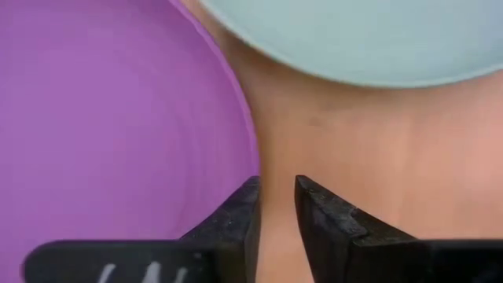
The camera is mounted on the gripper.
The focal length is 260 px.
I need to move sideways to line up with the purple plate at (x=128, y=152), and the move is 7.6 centimeters left.
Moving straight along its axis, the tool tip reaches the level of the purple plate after 2.6 centimeters.
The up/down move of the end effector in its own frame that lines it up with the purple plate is 0.6 centimeters up.
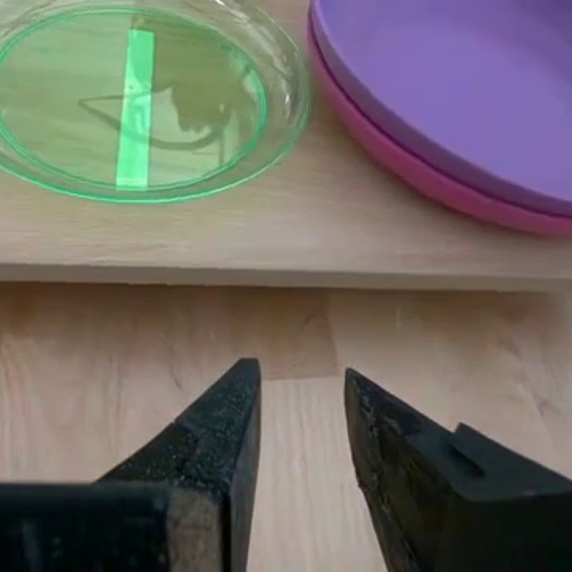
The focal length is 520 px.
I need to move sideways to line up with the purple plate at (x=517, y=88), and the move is 13.0 centimeters right.
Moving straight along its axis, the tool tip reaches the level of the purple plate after 19.0 centimeters.
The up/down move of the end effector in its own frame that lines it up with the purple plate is 6.0 centimeters up.
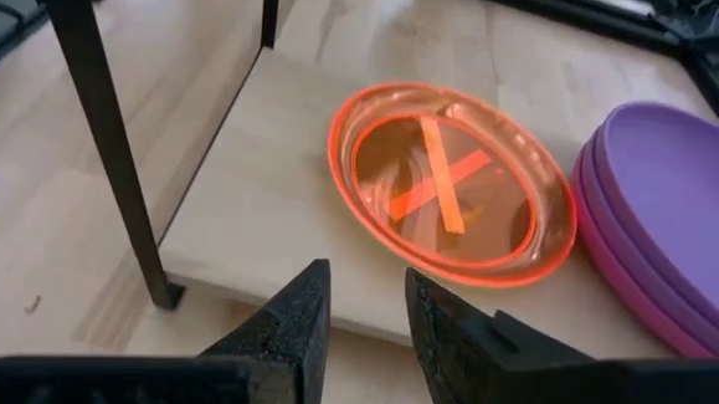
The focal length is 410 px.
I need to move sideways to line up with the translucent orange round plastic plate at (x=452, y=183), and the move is 7.0 centimeters right.
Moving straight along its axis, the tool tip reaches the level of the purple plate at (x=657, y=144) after 19.6 centimeters.
